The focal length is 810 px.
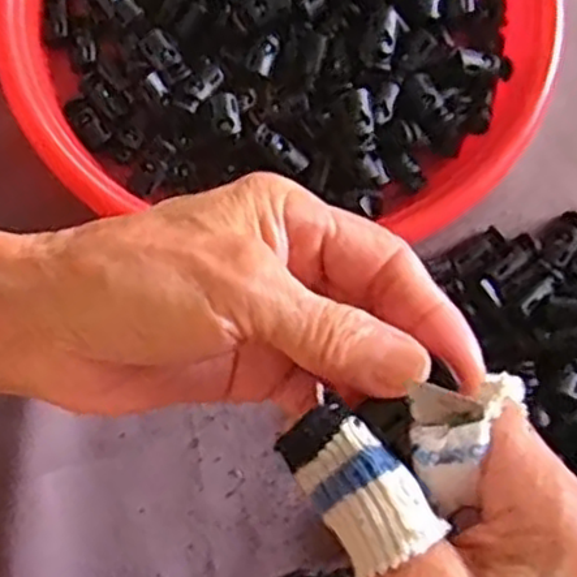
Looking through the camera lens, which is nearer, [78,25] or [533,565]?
[533,565]

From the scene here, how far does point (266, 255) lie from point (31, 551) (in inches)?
7.68

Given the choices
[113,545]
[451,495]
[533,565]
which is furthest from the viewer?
[113,545]

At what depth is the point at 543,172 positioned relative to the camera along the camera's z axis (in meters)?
0.39

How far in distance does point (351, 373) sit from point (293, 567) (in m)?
0.16

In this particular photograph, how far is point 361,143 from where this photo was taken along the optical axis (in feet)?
1.18

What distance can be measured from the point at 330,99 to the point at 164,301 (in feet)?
0.63

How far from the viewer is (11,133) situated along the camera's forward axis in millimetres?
372

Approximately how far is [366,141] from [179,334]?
17.9 centimetres

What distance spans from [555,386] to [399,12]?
0.576 feet

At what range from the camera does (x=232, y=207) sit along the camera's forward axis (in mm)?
225

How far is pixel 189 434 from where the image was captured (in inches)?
14.10

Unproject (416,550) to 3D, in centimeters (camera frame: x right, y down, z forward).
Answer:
(3.0, 6.2, 20.3)

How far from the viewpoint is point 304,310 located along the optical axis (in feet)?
0.70

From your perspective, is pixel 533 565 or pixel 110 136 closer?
pixel 533 565

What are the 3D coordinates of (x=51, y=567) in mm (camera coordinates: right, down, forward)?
(-98, 115, 336)

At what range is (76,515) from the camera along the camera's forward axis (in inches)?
13.52

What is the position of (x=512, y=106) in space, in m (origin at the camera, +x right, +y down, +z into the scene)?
(0.101, -0.083, 0.378)

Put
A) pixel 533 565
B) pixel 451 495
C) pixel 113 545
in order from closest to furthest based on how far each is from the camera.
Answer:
pixel 533 565 → pixel 451 495 → pixel 113 545

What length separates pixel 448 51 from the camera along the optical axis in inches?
14.89

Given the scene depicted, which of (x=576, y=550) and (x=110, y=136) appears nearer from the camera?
(x=576, y=550)

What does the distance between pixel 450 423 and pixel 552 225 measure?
0.640 ft

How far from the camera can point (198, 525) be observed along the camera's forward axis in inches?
13.84
